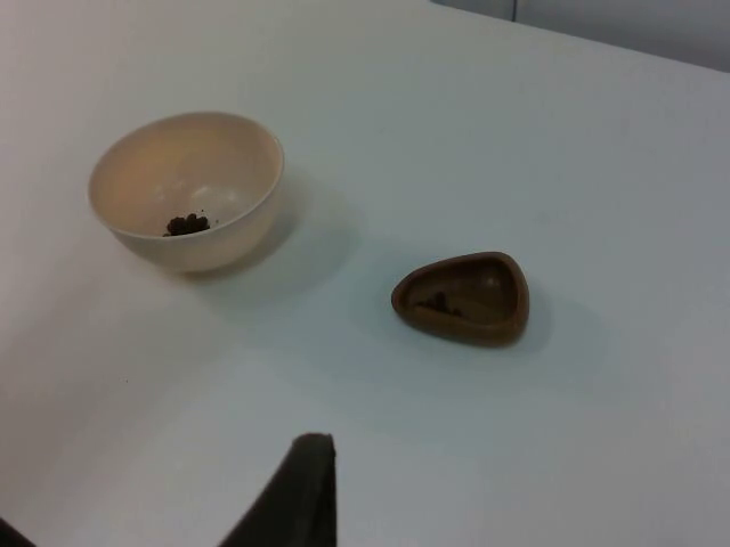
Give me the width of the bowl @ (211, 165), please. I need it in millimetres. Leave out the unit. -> 137
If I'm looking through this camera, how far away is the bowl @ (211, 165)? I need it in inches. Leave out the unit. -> 23.0
